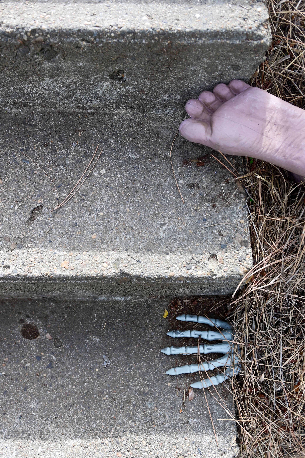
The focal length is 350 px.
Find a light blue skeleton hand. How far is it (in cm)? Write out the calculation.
Location: (206, 349)
Opposite edges: (176, 318), (232, 374)
Apparent span = √((232 - 176)² + (374 - 318)²) = 79 px
True span ≈ 12.8 cm
Depth = focal length · true span / apparent span = 350 · 12.8 / 79 = 56.7 cm
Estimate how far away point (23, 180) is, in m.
0.513
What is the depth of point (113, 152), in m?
0.520
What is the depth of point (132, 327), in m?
0.592
